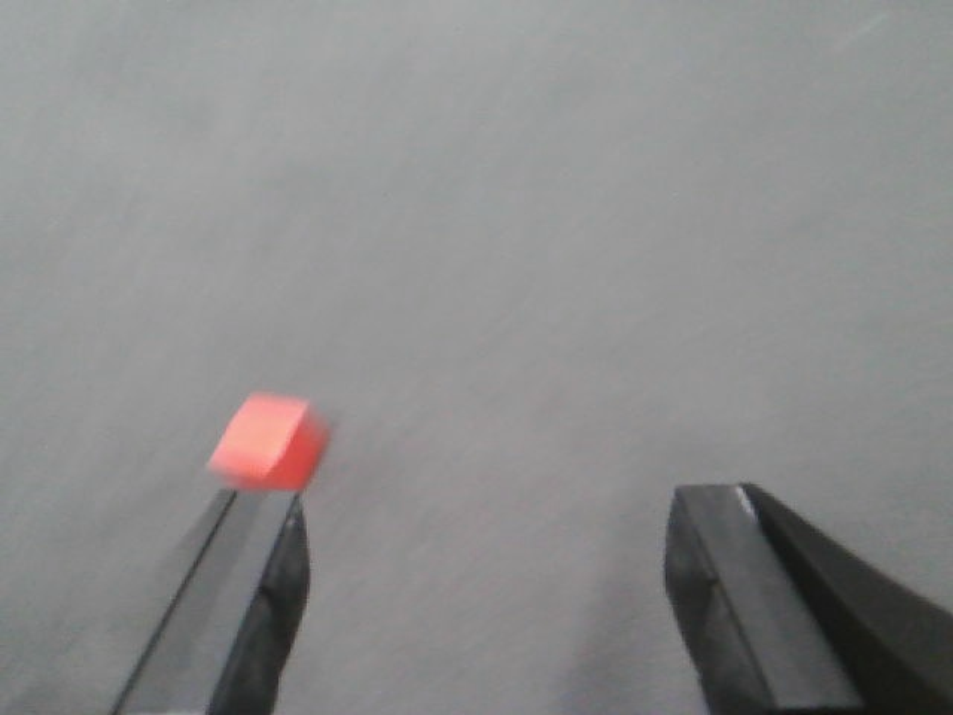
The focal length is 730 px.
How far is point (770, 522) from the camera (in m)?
0.106
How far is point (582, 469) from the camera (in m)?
0.380
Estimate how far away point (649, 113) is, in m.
0.554
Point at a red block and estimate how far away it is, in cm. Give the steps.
Location: (273, 443)
Edge pixels: (230, 424), (314, 466)
Apparent size = √((314 - 230)² + (466 - 424)²) = 94 px
Physical size ≈ 4.9 cm
Depth = focal length · physical size / apparent size = 730 · 4.9 / 94 = 38.1 cm
